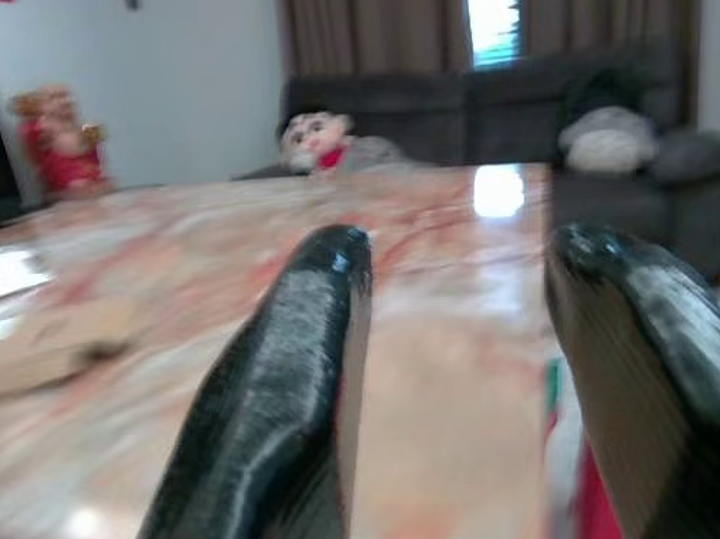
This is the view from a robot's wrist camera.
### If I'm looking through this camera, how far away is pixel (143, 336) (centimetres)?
about 44.4 cm

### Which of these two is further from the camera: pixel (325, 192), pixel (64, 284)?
pixel (325, 192)

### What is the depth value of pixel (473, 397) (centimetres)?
about 31.6 cm

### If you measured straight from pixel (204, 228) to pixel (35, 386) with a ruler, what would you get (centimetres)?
about 41.7 cm

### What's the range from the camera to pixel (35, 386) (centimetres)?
about 38.1 cm

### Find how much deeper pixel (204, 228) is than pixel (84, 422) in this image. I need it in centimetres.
about 44.0 cm

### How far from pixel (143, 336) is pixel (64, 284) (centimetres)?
about 20.8 cm

